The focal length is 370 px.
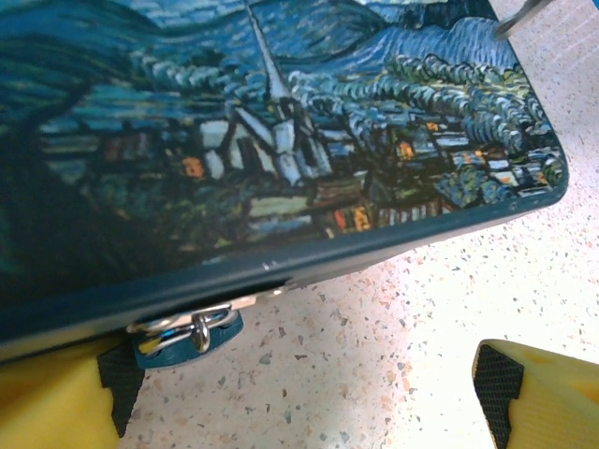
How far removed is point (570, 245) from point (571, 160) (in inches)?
2.84

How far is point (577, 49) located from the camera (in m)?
0.32

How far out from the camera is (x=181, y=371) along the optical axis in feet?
0.34

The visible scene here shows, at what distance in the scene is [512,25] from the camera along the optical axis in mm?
94

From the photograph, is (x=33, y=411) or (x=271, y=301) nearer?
(x=33, y=411)

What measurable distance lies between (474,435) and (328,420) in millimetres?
64

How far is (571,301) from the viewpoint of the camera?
0.19 m

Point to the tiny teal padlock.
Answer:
(178, 339)

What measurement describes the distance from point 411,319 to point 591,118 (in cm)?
26.3

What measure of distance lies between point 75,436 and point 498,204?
9.3 cm

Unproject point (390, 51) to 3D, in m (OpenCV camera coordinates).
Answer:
(0.018, -0.034, 0.071)

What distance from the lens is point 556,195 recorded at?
7.8 centimetres

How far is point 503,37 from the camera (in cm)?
9.0

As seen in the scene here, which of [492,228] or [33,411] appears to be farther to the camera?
[492,228]

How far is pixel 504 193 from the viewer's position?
71mm

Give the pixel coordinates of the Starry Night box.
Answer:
(282, 131)

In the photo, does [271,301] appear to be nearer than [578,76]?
Yes

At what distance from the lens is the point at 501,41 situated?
0.09 metres

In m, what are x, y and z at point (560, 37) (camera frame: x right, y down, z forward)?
(0.226, -0.161, 0.312)
